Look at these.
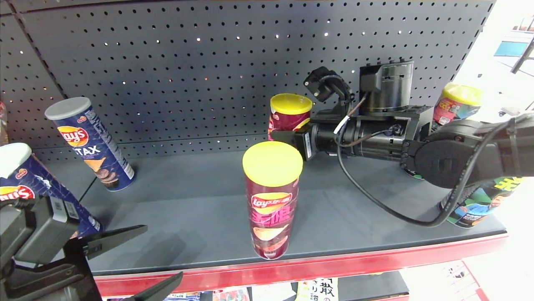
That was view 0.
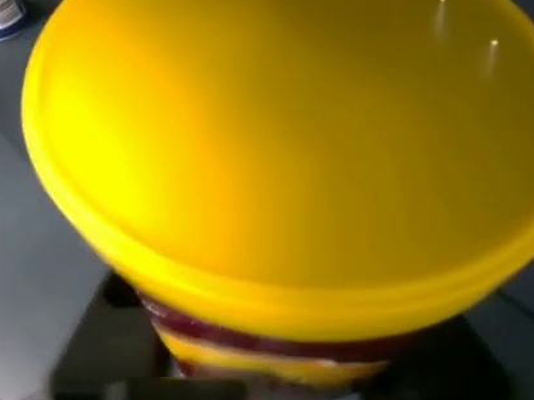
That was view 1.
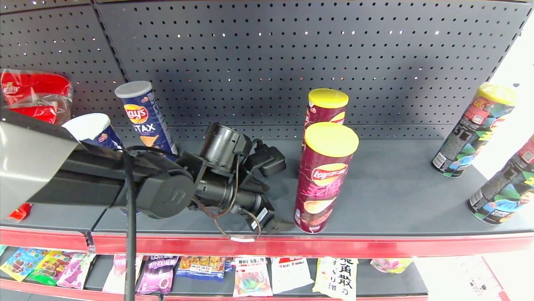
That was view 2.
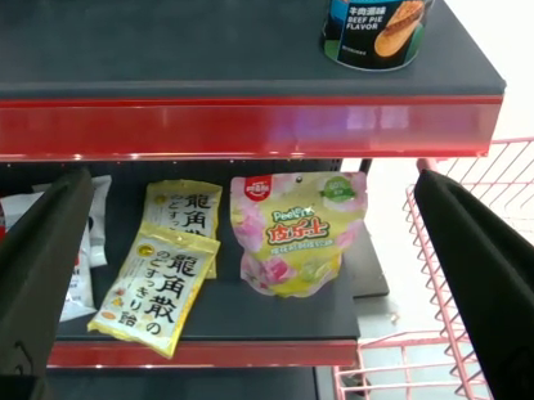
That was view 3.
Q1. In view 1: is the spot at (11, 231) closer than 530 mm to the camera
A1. yes

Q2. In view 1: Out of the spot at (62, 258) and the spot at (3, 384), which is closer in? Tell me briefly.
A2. the spot at (3, 384)

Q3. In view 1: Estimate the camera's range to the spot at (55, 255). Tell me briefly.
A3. 263 mm, roughly.

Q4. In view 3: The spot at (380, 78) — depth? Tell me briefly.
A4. About 285 mm.

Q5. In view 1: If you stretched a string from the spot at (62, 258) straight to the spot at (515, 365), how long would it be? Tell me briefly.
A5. Roughly 271 mm.

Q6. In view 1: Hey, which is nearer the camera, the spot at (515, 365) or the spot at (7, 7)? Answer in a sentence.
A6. The spot at (515, 365) is closer to the camera.

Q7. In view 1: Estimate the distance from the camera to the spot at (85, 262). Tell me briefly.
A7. Roughly 261 mm from the viewpoint.

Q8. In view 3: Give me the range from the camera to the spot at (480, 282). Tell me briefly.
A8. Approximately 102 mm.

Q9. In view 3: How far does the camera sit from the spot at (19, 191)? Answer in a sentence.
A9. The spot at (19, 191) sits about 752 mm away.

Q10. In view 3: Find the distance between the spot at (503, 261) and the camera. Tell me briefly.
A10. 96 mm, roughly.

